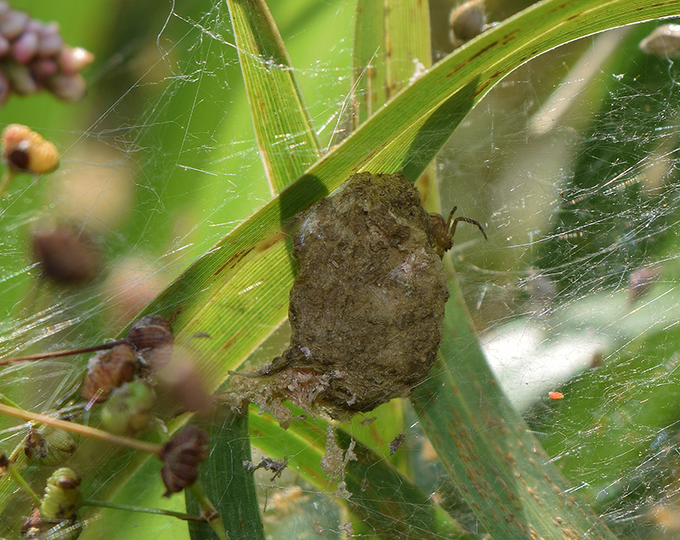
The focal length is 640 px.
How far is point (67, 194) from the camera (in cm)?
7.6
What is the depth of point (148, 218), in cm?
7.6
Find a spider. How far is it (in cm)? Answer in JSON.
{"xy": [448, 230], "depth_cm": 7.5}
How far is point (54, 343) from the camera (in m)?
0.072
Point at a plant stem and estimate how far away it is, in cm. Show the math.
Position in the image: (143, 509)
Endpoints: (82, 501), (205, 520)
Size in the image = √((205 − 82)² + (520 − 501)²) = 124 px
True size ≈ 1.1 cm
Depth = focal length × true size / size in the image = 640 × 1.1 / 124 = 5.7 cm
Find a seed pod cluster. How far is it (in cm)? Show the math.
Position in the image: (125, 357)
Endpoints: (82, 396), (166, 320)
Size in the image = √((166 − 82)² + (396 − 320)²) = 113 px
True size ≈ 1.0 cm
Depth = focal length × true size / size in the image = 640 × 1.0 / 113 = 5.7 cm
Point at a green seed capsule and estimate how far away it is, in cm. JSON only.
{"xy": [128, 408], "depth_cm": 5.5}
